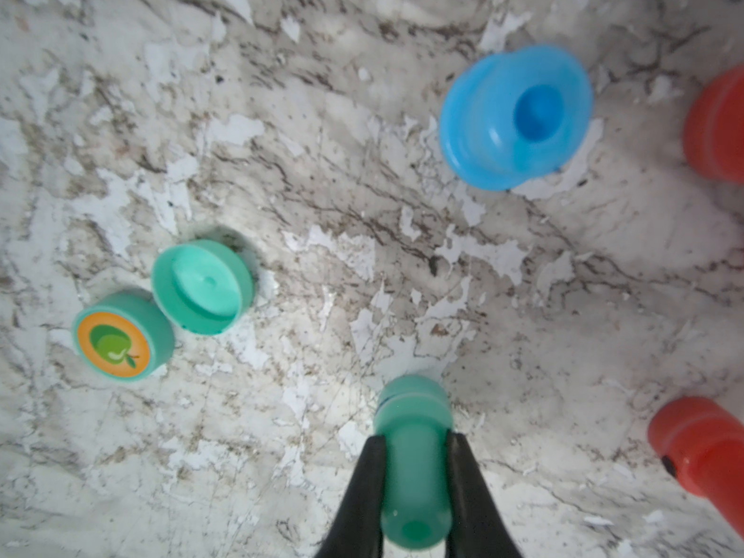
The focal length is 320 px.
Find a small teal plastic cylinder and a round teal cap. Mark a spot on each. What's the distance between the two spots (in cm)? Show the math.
Small teal plastic cylinder: at (416, 534), depth ~ 6.9 cm
Round teal cap: at (202, 280), depth ~ 9.7 cm
Gap across the image ~ 8.2 cm
Depth gap = 9.7 - 6.9 = 2.8 cm
Total distance = sqrt(gap across the image**2 + depth gap**2) = sqrt(8.2**2 + 2.8**2) = 8.7 cm
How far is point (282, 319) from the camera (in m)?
0.10
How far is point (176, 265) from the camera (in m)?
0.09
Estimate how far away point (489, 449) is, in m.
0.12
